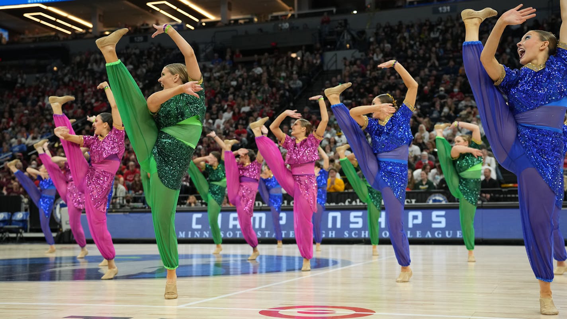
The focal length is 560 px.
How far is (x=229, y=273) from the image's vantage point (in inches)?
254

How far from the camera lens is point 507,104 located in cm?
391

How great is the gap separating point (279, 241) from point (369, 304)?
7.20 m

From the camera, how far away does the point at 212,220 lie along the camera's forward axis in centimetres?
993

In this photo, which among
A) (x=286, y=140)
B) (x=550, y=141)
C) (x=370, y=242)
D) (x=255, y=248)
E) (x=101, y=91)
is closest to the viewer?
(x=550, y=141)

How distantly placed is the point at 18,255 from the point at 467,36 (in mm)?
8742

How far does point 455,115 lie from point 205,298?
12350mm

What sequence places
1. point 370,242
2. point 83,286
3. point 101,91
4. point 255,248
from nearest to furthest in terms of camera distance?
point 83,286, point 255,248, point 370,242, point 101,91

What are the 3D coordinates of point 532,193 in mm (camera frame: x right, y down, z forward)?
(1628, 224, 3672)

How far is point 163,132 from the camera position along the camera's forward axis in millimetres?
4535

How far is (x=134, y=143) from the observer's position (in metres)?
4.44

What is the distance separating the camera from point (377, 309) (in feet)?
12.5

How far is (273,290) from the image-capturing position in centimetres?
484

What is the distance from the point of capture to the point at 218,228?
10070mm

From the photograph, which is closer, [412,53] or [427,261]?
[427,261]

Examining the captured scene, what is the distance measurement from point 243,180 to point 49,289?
473 centimetres

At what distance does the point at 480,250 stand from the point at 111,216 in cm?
874

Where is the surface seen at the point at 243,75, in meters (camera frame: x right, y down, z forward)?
(-1.53, -3.26, 21.66)

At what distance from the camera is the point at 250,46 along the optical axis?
23.5m

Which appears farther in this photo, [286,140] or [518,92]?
[286,140]

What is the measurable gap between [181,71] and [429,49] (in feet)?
52.7

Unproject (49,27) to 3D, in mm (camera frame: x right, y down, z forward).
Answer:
(-11189, -6312, 26781)

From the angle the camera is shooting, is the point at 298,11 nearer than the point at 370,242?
No
